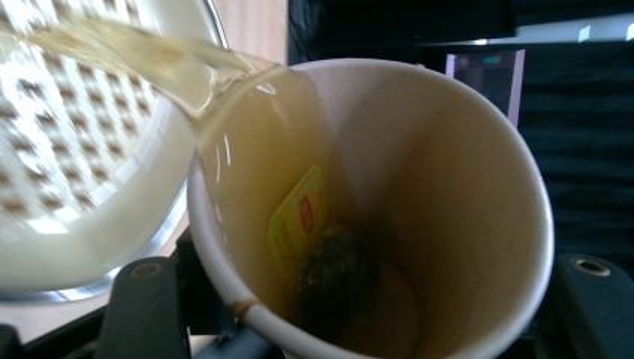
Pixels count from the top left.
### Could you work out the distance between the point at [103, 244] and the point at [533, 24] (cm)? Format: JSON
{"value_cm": 213.0}

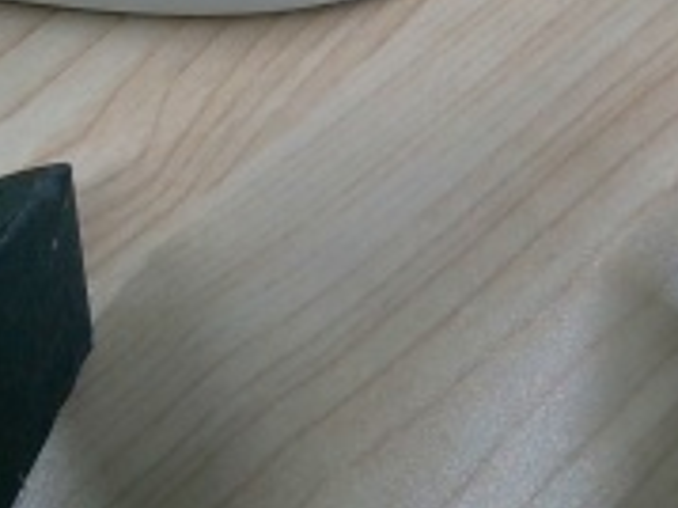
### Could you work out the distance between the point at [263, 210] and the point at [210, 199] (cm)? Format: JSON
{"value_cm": 0.7}

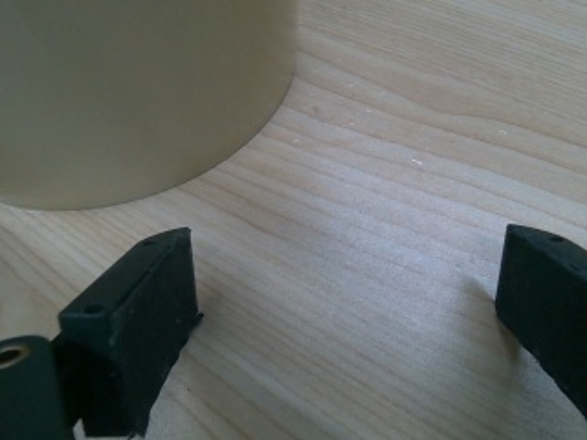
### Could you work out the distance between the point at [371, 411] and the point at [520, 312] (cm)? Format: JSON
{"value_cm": 3.9}

